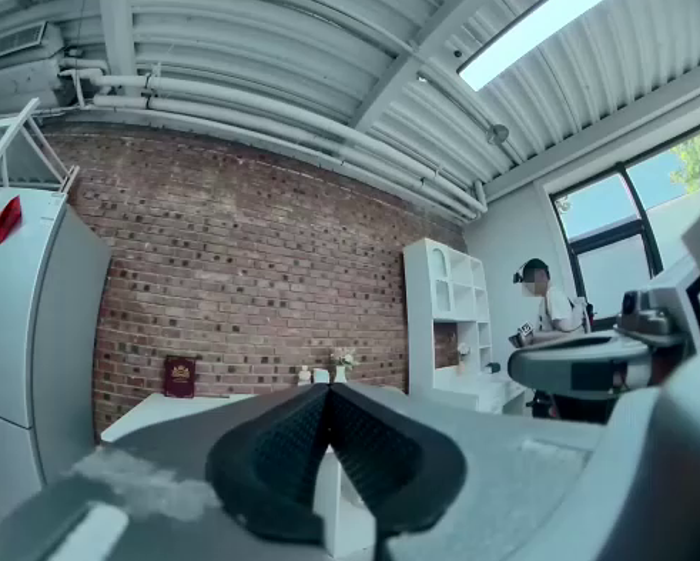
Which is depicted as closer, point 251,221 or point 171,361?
point 171,361

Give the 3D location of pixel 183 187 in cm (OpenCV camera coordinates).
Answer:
(-107.6, -60.9, 108.4)

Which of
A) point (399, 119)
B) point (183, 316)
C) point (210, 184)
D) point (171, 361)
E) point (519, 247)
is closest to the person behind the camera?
point (171, 361)

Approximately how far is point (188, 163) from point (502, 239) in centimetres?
308.4

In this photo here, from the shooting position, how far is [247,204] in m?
1.30

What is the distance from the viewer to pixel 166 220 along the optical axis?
3.280 feet

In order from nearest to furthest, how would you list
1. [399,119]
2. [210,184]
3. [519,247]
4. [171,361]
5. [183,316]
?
[171,361] < [183,316] < [210,184] < [399,119] < [519,247]

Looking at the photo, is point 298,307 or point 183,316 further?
point 298,307

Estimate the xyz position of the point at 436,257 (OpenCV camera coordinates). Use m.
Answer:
(0.716, -0.183, 1.730)

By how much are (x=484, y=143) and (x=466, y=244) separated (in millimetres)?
1234

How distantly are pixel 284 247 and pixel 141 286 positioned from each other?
2.983 feet

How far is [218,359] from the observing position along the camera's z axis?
1.03m

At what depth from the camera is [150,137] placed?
3.226 ft

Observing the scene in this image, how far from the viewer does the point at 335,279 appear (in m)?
1.53

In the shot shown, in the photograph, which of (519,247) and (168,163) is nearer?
(168,163)

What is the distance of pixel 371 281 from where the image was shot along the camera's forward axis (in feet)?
5.57

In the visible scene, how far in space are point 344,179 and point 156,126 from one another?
1.63m

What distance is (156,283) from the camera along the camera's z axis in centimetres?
92.1

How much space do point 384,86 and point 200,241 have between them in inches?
62.51

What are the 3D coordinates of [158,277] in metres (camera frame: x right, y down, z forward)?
(-1.067, -0.006, 0.935)

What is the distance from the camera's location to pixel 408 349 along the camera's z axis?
175.0 cm

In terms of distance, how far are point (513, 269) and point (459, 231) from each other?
2.706ft

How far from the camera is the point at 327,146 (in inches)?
56.99
